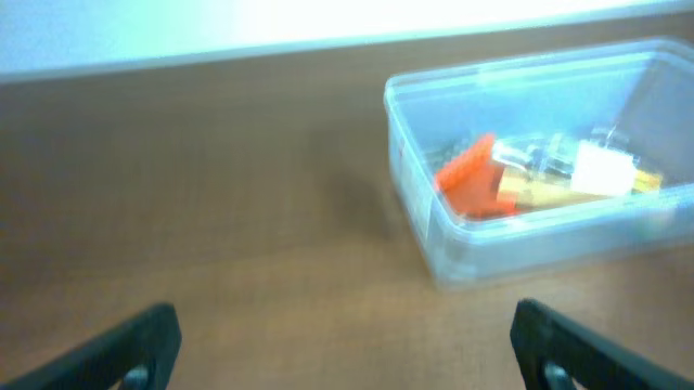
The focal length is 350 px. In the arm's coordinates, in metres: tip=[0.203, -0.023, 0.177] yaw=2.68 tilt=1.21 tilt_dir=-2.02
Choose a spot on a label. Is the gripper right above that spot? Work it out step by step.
Label: pixel (603, 177)
Where the gripper would land: below the image
Offset right in the image ≈ 0.235 m
Offset up in the image ≈ 0.197 m
Image right, in the arm's axes = (cos(yaw), sin(yaw)) = (cos(2.68), sin(2.68)) = (-0.895, 0.445)
Image up, in the arm's axes = (-sin(yaw), cos(yaw)) = (-0.445, -0.895)
Move = offset right × image right + offset up × image up = 0.235 × (-0.895, 0.445) + 0.197 × (-0.445, -0.895) = (-0.298, -0.072) m
Goal = tip + move = (0.203, -0.023) + (-0.298, -0.072) = (-0.095, -0.095) m
Length of the move = √((-0.298)² + (-0.072)²) = 0.307 m
Lined up (within 0.02 m)? 0.307 ≥ 0.02, so no
